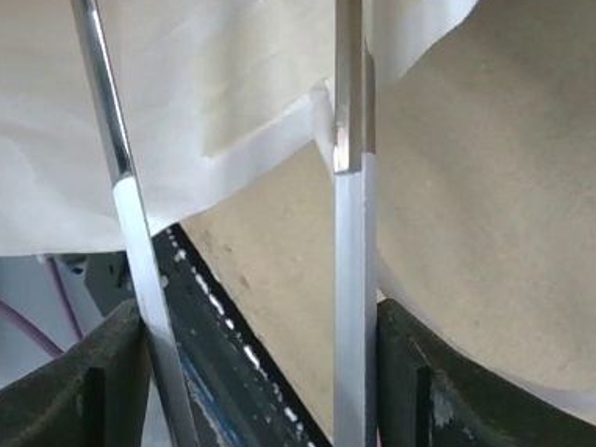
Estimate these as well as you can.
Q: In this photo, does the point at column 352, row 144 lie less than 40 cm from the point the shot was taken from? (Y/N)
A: Y.
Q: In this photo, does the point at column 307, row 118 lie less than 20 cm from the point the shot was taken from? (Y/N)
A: Y.
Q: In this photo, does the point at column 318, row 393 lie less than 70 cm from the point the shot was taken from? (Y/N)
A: Y.
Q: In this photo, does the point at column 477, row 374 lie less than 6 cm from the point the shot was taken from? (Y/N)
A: N.
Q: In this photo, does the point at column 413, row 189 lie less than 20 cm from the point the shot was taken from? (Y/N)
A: N.
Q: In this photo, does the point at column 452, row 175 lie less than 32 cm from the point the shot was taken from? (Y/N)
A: Y.
